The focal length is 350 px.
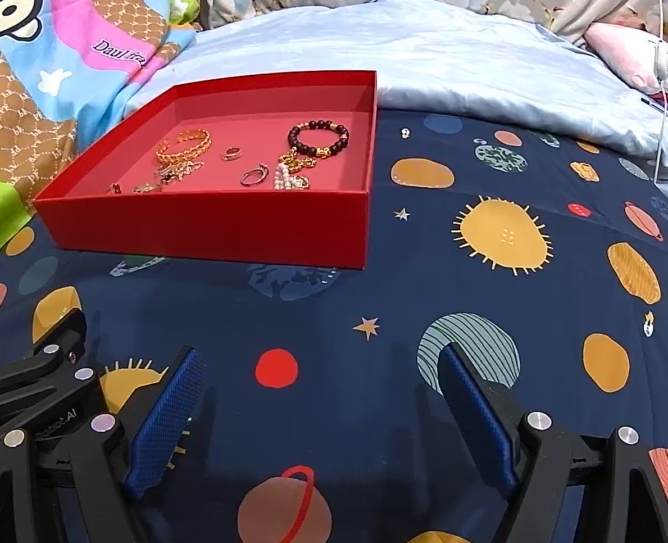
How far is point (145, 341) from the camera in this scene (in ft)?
0.524

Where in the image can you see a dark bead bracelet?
(319, 138)

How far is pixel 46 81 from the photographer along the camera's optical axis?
0.317m

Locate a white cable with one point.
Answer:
[662,23]

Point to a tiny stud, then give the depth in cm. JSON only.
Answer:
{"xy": [406, 131], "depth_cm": 31.8}

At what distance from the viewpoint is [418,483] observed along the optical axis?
11.2 centimetres

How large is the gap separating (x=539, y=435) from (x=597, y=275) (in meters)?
0.171

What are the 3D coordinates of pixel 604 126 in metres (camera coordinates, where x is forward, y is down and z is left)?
(0.304, -0.173, -0.336)

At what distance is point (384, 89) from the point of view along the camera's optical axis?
0.336 meters

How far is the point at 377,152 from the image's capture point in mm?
286

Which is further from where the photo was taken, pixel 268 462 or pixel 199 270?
pixel 199 270

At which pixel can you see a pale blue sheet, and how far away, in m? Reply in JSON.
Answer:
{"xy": [431, 51], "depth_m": 0.476}

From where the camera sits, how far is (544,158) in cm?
28.6

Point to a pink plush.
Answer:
(626,53)

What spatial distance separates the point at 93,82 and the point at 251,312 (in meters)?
0.453

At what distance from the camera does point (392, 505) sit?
10.7 cm

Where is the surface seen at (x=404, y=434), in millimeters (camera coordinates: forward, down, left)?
(127, 66, -29)

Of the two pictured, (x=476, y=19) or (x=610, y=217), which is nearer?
(x=610, y=217)

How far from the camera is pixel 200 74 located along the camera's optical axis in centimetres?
40.6

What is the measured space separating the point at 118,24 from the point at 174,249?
586mm

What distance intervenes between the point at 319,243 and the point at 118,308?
0.123 m

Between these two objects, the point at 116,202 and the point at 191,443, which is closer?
the point at 191,443

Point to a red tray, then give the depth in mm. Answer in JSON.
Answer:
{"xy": [207, 225], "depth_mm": 176}
